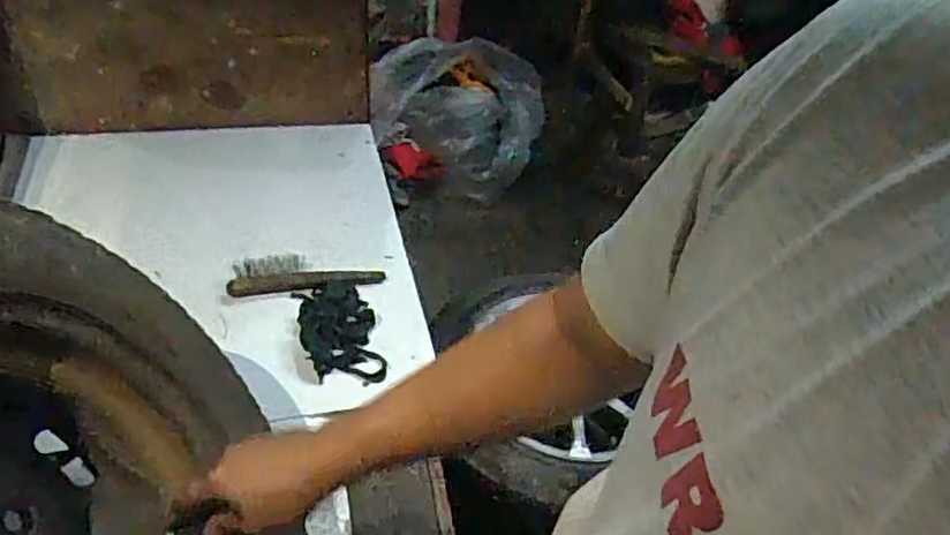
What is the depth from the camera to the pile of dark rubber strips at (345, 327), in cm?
92.3
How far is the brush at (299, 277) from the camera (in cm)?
98.3
